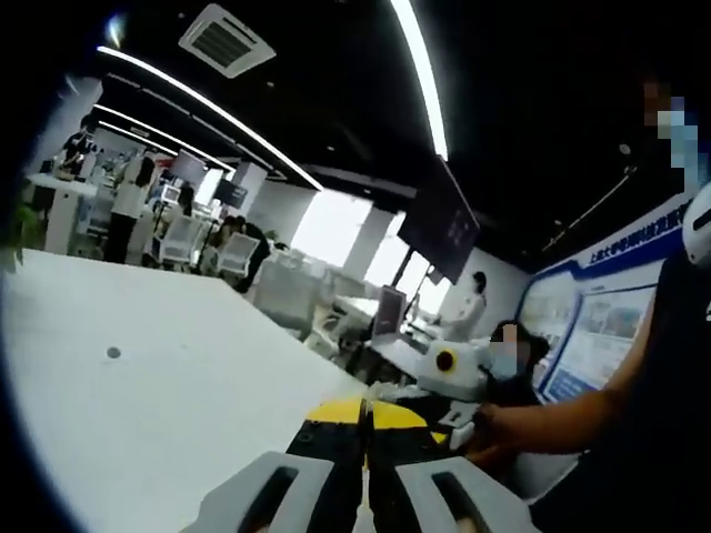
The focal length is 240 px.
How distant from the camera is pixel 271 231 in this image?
166.49 inches

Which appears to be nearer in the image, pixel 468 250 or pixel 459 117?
pixel 468 250

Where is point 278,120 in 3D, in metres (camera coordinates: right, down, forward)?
(-1.484, -2.817, 2.935)

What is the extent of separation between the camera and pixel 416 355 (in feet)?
3.39

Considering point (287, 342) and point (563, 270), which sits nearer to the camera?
point (287, 342)

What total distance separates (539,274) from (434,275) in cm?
283.5

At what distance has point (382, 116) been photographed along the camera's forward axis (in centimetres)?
229.4

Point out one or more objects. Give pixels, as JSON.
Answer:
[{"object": "table", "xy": [133, 400]}]

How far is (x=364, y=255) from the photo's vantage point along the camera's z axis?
4883 mm

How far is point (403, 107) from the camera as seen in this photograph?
2012mm

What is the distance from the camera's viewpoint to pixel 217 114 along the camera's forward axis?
2.83 meters

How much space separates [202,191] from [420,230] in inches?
271.88

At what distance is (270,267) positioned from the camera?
4.663ft

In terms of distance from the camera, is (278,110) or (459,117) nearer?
(459,117)

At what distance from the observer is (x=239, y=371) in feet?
1.68

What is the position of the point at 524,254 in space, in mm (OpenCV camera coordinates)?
(3028, -686, 3775)

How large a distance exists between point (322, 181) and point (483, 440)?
5.73 meters

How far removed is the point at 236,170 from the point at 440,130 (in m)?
5.57
